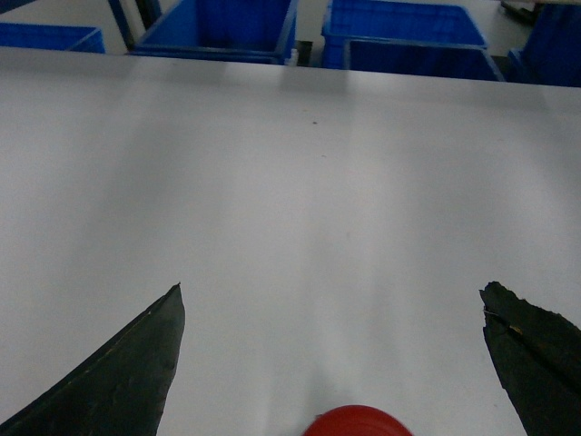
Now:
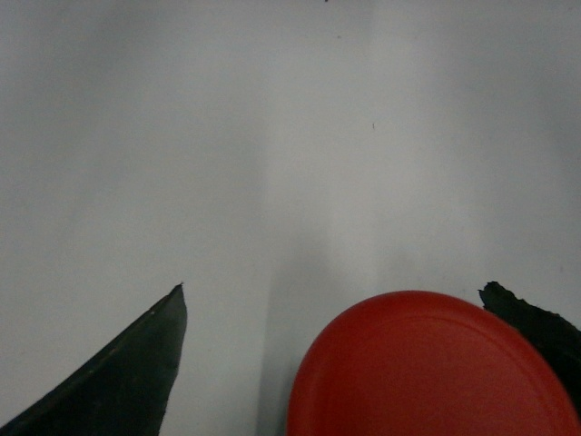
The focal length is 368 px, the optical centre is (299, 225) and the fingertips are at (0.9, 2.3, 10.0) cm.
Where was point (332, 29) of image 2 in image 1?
[319, 149]
